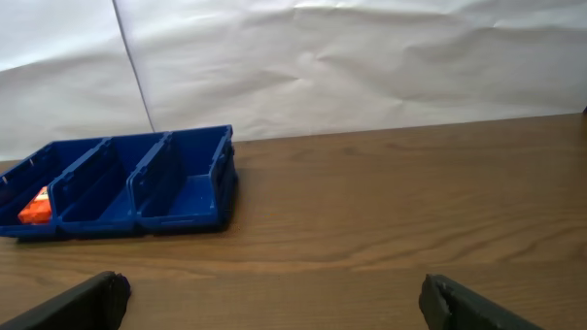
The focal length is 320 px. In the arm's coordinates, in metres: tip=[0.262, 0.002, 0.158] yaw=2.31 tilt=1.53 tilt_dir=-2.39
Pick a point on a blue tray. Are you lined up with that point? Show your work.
Blue tray: pixel (136, 183)
Going straight down, the gripper lands: below the image
Gap right in the image ~ -0.184 m
Gap up in the image ~ 0.243 m
Image right, in the arm's axes = (cos(yaw), sin(yaw)) = (cos(2.31), sin(2.31)) = (-0.674, 0.739)
Image up, in the arm's axes = (-sin(yaw), cos(yaw)) = (-0.739, -0.674)
Move = gap right * image right + gap up * image up = -0.184 * (-0.674, 0.739) + 0.243 * (-0.739, -0.674) = (-0.056, -0.300) m
New position = tip + move = (0.262, 0.002) + (-0.056, -0.300) = (0.206, -0.298) m
Distance to move = sqrt((-0.056)**2 + (-0.300)**2) = 0.305 m
Lined up (within 0.02 m)? 0.305 >= 0.02, so no
